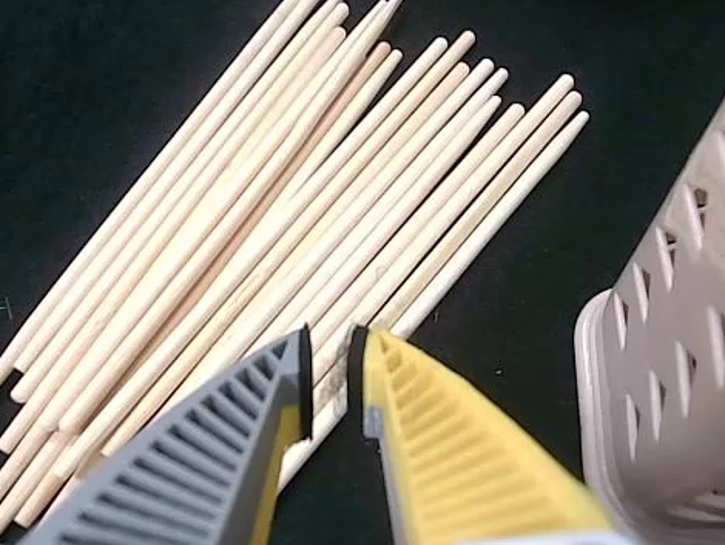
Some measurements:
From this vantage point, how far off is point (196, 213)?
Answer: The camera is separated from point (196, 213) by 22.9 cm.
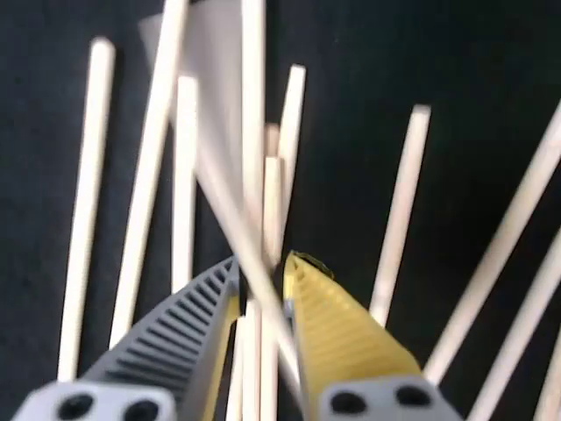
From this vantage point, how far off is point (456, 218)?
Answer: The camera is separated from point (456, 218) by 12.9 cm.
